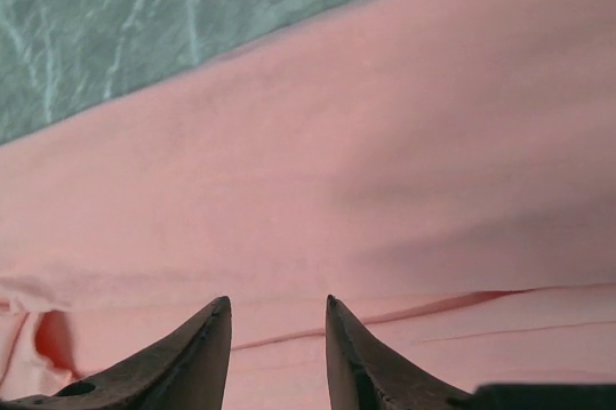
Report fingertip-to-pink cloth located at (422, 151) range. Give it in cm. 8.8
